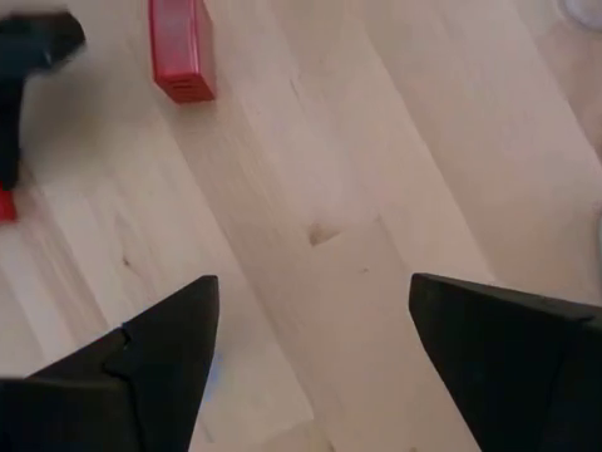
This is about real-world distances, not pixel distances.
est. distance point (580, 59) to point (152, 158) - 28.3 centimeters
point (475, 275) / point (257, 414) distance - 16.5 centimeters
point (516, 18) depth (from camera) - 26.8 centimeters
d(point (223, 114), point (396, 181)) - 11.9 centimeters
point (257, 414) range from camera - 25.9 centimeters
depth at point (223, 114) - 26.2 centimeters
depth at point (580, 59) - 26.8 centimeters
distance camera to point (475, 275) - 26.4 centimeters
